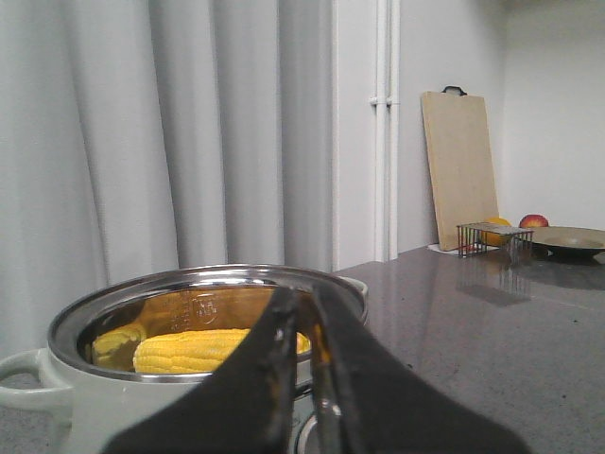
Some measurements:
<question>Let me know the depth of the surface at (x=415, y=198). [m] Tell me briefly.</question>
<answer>About 1.119 meters from the camera.</answer>
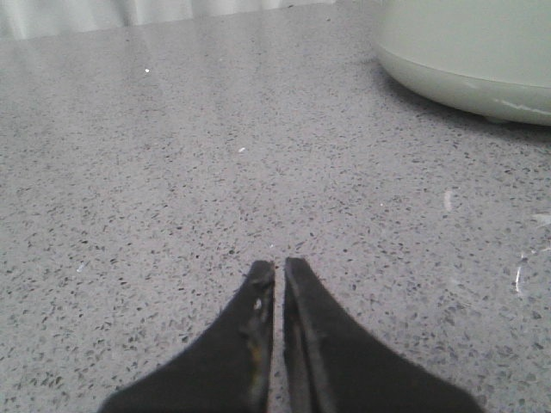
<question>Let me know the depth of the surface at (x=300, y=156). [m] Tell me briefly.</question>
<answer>About 0.265 meters from the camera.</answer>
